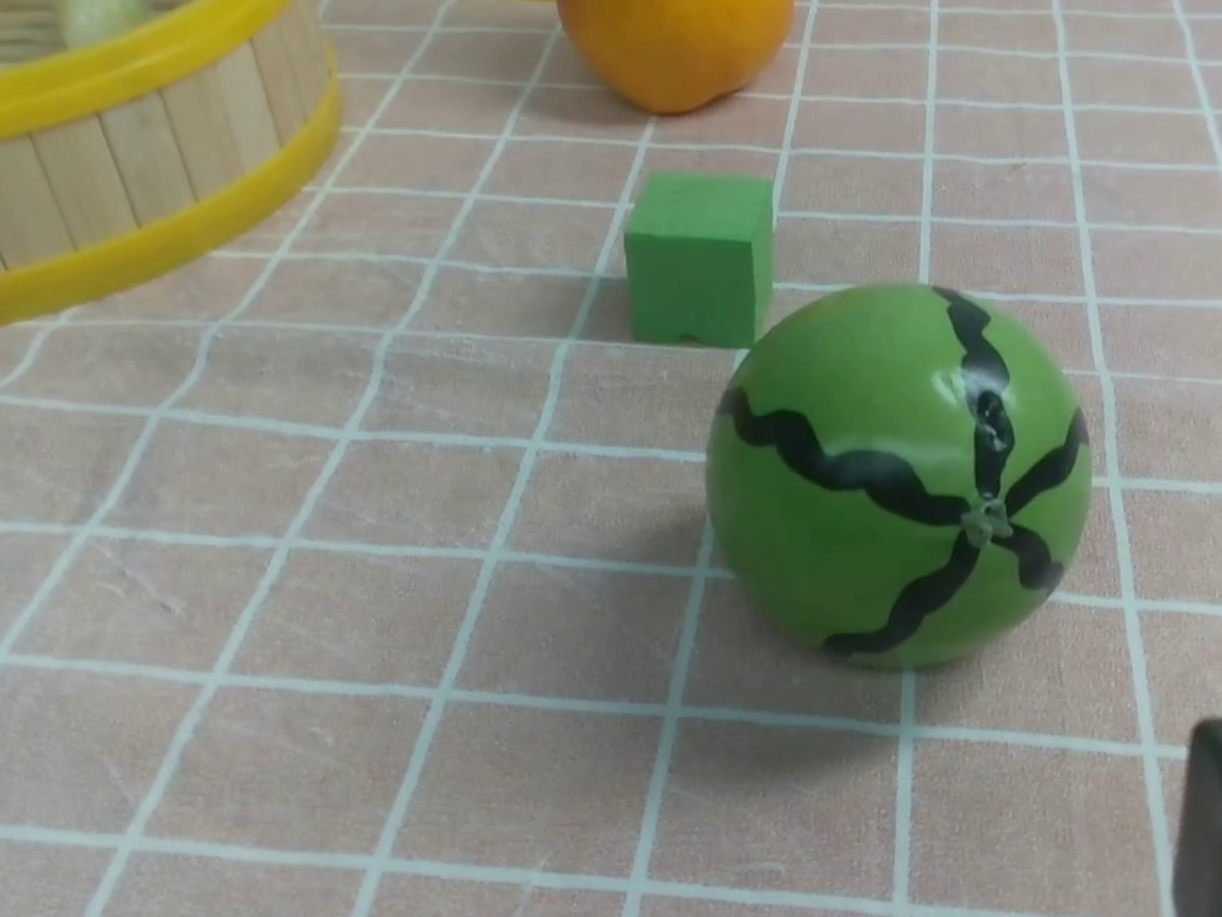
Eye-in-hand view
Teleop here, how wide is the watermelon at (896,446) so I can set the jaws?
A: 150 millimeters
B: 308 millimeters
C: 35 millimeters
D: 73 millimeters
D: 73 millimeters

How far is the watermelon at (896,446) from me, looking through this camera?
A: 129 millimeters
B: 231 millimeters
B: 231 millimeters

